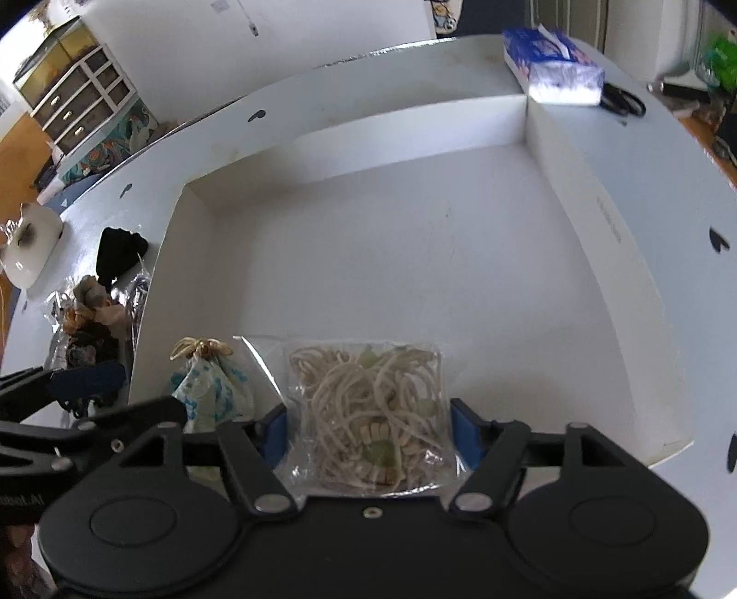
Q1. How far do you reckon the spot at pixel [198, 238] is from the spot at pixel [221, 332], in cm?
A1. About 10.2 cm

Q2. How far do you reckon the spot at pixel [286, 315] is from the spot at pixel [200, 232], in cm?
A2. About 13.6 cm

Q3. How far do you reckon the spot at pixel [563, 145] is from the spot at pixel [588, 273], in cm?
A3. About 9.3 cm

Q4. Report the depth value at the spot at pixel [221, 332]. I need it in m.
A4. About 0.244 m

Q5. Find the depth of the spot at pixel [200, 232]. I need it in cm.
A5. About 28.3 cm

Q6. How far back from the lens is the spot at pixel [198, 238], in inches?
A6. About 11.0 in

